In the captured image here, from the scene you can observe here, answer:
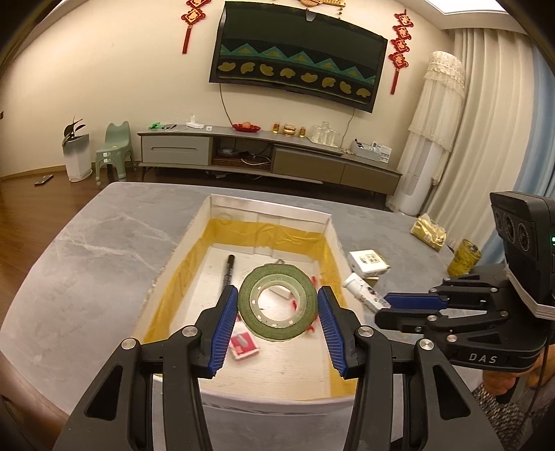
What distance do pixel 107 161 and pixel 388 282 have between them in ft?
6.86

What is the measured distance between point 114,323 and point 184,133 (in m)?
1.52

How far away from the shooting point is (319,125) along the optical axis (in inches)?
67.93

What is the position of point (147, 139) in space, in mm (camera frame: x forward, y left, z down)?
(1350, 1042, -768)

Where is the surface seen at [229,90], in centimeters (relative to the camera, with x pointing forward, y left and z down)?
(147.0, 40.9, -122.8)

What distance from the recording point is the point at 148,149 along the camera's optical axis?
1.40 metres

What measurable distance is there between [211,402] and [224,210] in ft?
1.01

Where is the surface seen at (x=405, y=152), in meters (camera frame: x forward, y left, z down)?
(1.650, -1.210, -0.780)

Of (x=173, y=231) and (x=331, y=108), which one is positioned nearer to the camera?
(x=173, y=231)

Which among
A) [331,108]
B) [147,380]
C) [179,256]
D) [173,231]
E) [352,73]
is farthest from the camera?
[331,108]

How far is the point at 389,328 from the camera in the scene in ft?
0.47

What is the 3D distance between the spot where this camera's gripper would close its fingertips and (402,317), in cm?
9.9

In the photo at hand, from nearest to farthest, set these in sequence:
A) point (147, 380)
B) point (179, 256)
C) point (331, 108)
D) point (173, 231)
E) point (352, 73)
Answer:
1. point (147, 380)
2. point (179, 256)
3. point (173, 231)
4. point (352, 73)
5. point (331, 108)

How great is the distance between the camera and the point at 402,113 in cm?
162.9

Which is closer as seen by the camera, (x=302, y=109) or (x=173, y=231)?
(x=173, y=231)

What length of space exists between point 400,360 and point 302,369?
24.2cm

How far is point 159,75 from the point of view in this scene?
1.26 metres

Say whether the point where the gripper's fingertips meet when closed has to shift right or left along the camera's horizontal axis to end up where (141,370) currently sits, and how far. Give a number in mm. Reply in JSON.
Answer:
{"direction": "left", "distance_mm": 53}

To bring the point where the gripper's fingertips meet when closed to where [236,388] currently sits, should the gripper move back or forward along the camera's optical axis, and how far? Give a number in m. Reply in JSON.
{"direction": "forward", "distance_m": 0.091}

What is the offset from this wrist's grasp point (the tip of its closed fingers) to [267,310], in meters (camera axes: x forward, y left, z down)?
(0.204, 0.017, 0.088)

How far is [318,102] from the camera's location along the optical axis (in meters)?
1.60

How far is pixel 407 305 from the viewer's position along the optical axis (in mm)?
155

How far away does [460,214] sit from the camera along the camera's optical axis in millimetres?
1407

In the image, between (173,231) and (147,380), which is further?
(173,231)

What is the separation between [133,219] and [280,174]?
1.32m

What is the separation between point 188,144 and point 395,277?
5.218 ft

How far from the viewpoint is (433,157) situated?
1.47 metres
